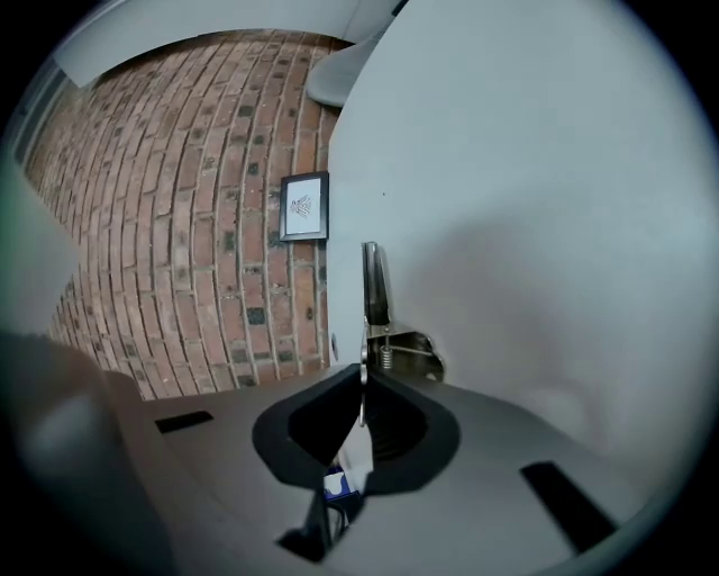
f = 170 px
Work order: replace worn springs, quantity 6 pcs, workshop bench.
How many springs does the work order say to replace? 6 pcs
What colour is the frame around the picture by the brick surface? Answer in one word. Black
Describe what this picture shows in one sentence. A fisheye view from a gripper shows a plain pale surface with a metal piece and a spring in front of it, next to a reddish brick surface with a small framed picture.
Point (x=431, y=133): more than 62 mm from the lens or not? yes
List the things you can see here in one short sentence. There are bricks, a framed picture, a pale surface, a metal piece with a spring, and parts of a grey and black gripper.
